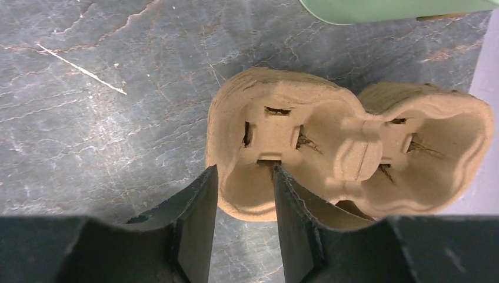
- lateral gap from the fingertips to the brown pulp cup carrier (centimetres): right: 8.5
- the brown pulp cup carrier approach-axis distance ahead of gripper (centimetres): 2.7
